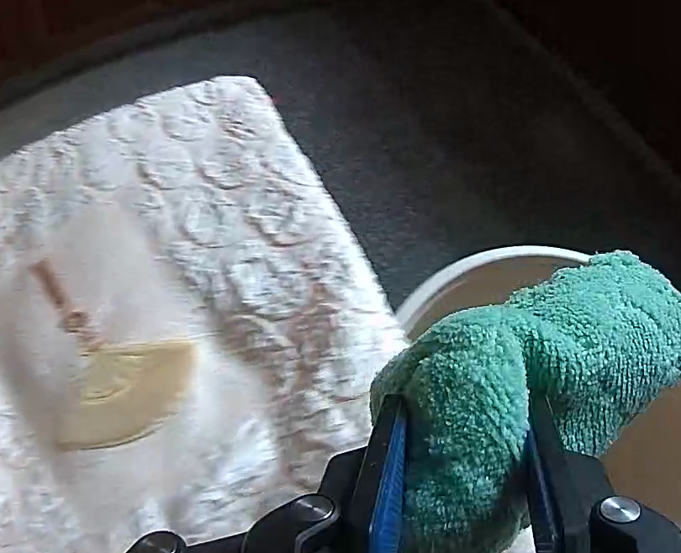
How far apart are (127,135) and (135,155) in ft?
0.068

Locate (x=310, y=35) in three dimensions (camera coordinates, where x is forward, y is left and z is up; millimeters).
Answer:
(1246, 103, 616)

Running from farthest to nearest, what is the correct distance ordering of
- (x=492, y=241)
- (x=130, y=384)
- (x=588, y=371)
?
(x=492, y=241) → (x=130, y=384) → (x=588, y=371)

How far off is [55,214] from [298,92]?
0.956 meters

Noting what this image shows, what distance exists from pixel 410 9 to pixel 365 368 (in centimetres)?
140.7

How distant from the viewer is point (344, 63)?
1186 mm

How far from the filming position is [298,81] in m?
1.141

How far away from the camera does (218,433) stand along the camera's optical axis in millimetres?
192

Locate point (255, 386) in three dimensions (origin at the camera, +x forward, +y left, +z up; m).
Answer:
(0.201, 0.035, -0.042)

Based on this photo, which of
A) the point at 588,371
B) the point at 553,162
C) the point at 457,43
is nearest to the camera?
the point at 588,371

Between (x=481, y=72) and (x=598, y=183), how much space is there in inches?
16.56

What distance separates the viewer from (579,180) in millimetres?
1025

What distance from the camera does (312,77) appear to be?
3.781 ft

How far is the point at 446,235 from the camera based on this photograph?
3.057 ft

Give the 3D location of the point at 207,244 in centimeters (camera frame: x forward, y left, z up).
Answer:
(23.5, 6.2, 1.4)

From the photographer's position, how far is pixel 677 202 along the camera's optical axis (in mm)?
1006

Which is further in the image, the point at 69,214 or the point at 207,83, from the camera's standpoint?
the point at 207,83

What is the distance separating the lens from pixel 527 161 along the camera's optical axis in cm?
104.6

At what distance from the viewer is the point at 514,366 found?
107 millimetres

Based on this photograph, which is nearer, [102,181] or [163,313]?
[163,313]

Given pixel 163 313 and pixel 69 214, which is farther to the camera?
pixel 69 214

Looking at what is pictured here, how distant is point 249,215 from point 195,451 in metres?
0.111

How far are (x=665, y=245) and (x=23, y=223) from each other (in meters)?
1.102
